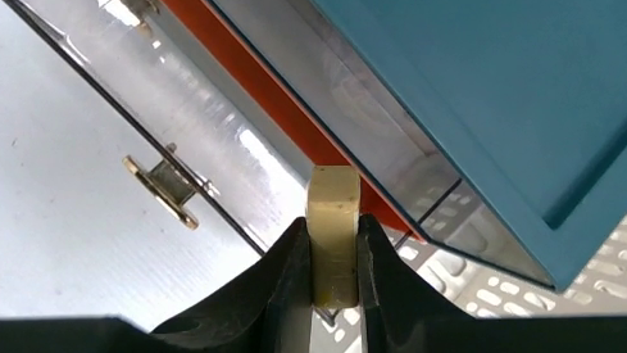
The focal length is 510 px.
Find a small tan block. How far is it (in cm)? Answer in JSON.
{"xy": [334, 216], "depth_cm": 12.6}
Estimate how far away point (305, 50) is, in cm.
16.9
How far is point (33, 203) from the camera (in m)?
0.293
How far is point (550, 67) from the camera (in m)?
0.124
